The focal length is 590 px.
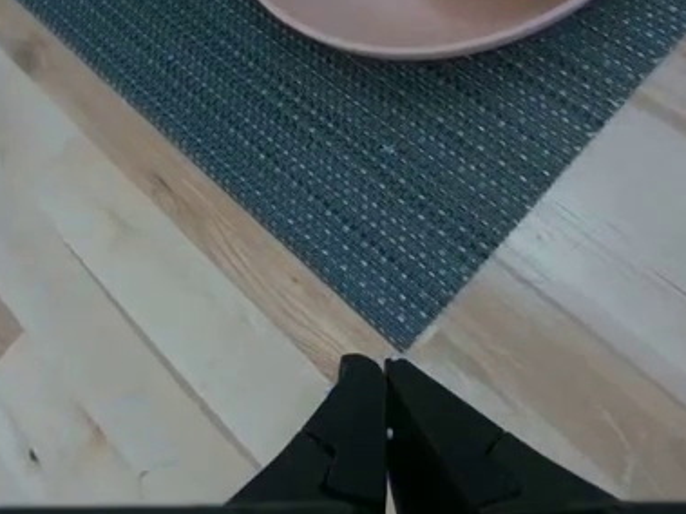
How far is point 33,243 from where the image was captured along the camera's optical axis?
285 millimetres

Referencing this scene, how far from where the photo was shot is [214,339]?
248 millimetres

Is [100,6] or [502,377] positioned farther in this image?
[100,6]

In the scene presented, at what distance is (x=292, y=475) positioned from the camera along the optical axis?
0.063 meters

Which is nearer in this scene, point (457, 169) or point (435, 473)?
point (435, 473)

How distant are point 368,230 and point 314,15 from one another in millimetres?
93

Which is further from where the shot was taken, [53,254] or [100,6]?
[100,6]

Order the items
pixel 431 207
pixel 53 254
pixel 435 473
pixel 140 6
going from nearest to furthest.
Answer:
pixel 435 473 → pixel 431 207 → pixel 53 254 → pixel 140 6

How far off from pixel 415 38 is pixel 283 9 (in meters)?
0.056

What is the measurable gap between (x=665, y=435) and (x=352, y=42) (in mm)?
180

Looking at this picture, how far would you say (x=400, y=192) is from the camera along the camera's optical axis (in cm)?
24.1

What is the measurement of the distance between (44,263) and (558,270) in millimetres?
233

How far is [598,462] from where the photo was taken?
0.655 feet

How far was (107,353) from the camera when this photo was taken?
26.0 centimetres

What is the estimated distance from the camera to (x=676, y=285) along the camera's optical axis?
0.677 ft

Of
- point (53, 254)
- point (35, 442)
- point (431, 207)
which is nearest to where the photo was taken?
point (431, 207)

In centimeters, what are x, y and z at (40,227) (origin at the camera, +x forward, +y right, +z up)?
(28.6, -15.0, 1.5)

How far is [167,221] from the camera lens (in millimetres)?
267

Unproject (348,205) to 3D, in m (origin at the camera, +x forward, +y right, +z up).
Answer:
(0.245, 0.002, 0.021)

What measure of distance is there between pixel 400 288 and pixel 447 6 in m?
0.119

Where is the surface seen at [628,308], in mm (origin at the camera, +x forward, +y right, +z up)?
(209, 100, -18)

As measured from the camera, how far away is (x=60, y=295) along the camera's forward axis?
0.274 meters

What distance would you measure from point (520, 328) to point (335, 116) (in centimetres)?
11.7
